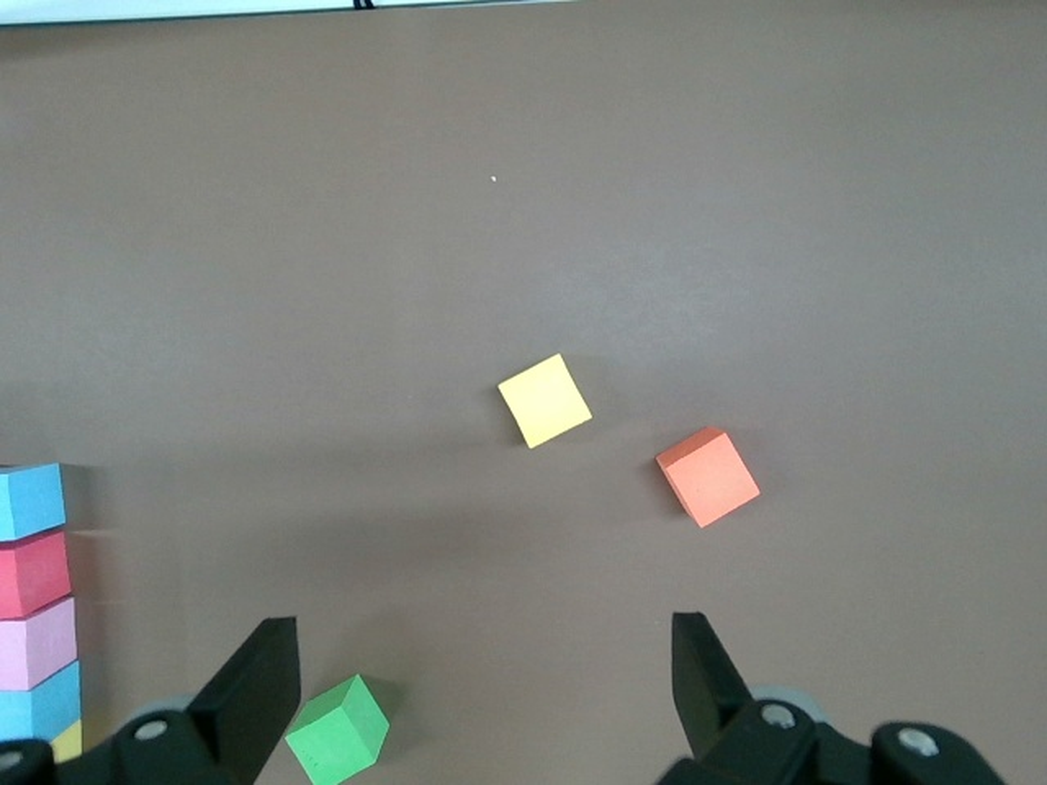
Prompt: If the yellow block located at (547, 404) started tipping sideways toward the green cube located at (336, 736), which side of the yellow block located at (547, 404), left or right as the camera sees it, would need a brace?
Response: left

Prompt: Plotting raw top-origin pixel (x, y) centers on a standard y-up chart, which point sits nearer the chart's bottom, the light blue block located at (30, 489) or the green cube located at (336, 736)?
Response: the light blue block

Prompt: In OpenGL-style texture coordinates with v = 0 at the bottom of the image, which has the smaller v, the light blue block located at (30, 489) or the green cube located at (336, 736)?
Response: the green cube

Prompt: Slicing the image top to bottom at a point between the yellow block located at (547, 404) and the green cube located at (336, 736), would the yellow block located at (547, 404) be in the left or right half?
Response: right

